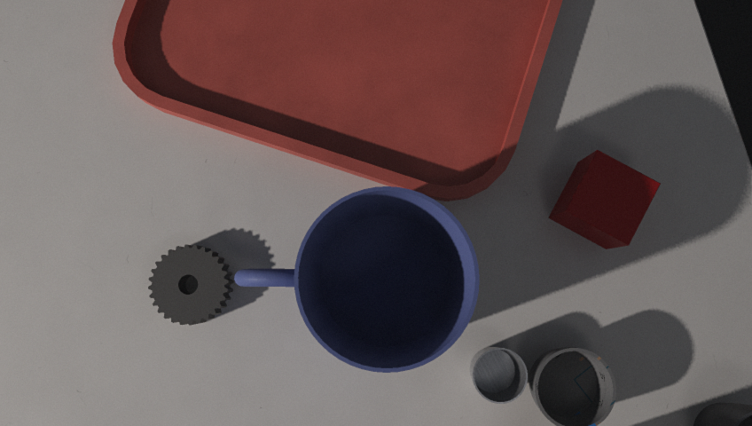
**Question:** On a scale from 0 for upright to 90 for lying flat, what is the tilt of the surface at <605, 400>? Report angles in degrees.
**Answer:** 4

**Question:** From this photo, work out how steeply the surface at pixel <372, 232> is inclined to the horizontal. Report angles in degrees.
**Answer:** 0

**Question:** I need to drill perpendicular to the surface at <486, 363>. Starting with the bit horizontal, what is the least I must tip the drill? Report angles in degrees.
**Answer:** 90

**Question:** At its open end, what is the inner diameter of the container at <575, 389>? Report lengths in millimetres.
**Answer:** 46

